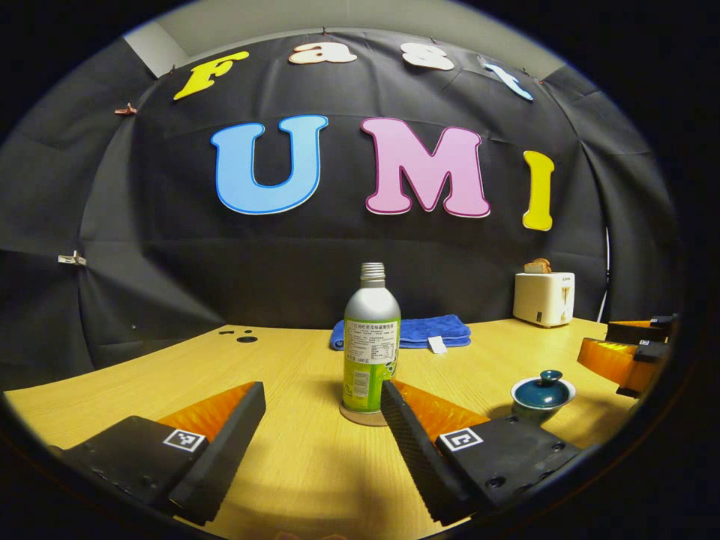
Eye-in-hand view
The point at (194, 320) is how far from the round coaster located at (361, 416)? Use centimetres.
59.2 cm.
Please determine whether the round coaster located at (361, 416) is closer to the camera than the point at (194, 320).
Yes.
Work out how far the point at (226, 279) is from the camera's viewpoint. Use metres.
0.545 m.
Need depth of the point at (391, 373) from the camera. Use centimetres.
22.9 cm.
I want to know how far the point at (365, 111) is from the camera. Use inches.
19.2 in.
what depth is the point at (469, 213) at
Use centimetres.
54.7 cm.
